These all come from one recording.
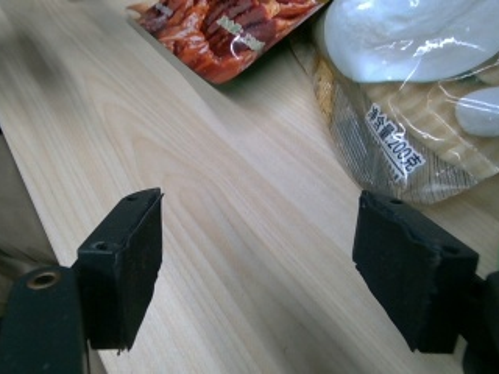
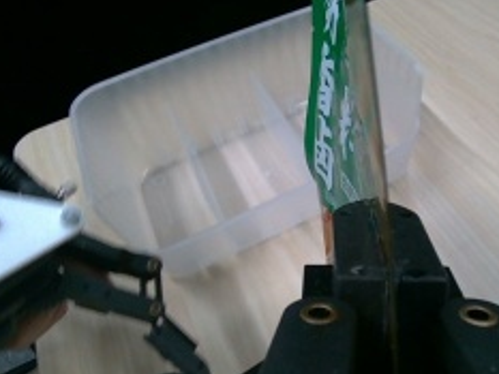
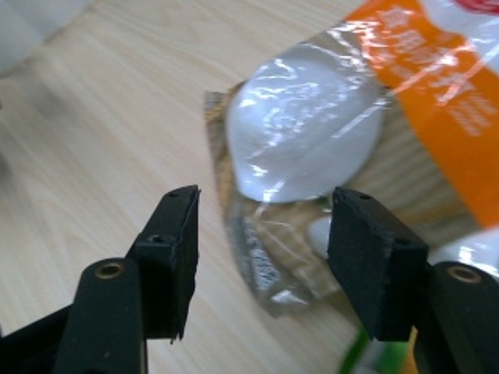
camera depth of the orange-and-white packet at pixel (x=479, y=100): 14.1 centimetres.
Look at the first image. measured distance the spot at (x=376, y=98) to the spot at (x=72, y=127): 18.4 centimetres.
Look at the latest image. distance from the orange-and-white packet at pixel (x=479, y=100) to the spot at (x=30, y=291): 25.7 centimetres.
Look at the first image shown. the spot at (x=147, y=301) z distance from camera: 8.3 centimetres.
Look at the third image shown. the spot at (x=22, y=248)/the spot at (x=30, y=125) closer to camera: The spot at (x=22, y=248).
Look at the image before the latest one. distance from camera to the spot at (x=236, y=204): 39.7 centimetres.
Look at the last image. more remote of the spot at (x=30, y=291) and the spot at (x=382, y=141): The spot at (x=30, y=291).
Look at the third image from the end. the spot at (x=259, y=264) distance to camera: 14.7 centimetres.
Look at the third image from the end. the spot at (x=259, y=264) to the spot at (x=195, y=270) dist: 2.9 centimetres.
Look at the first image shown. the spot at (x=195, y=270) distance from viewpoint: 15.0 centimetres.
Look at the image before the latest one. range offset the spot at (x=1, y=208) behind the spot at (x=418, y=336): 11.2 centimetres.
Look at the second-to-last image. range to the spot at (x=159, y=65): 38.3 centimetres.
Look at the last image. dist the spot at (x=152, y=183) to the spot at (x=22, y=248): 9.8 centimetres.
